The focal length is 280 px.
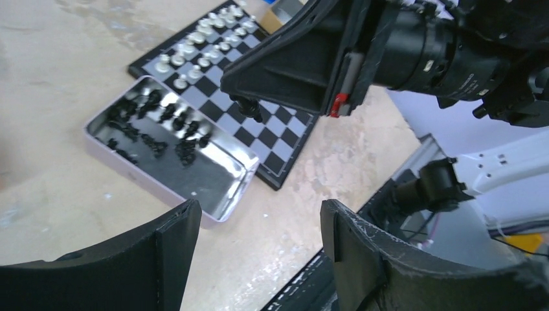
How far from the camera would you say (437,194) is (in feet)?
1.584

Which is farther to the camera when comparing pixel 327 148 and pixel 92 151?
pixel 327 148

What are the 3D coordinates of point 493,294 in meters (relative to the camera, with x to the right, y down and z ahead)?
(0.032, 0.020, 0.041)

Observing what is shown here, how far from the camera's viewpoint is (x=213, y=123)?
383 mm

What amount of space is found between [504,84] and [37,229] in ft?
1.464

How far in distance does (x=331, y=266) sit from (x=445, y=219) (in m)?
0.377

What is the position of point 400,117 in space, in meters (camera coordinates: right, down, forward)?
(0.327, -0.109, 0.745)

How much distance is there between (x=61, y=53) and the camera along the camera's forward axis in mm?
361

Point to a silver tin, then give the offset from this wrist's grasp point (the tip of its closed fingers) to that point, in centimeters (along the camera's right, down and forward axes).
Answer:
(132, 171), offset (-16.0, -1.0, 16.9)

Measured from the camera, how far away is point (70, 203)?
0.305m

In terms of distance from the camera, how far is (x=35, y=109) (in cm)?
32.2

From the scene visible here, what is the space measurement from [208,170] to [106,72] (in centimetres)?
19.4

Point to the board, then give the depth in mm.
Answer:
(259,134), 456 mm

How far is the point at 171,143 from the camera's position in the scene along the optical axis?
15.25 inches

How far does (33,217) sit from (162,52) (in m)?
0.270

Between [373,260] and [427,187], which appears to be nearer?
[373,260]

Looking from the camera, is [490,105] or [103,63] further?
[103,63]

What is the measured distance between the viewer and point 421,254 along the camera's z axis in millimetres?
81

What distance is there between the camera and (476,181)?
44.4 cm
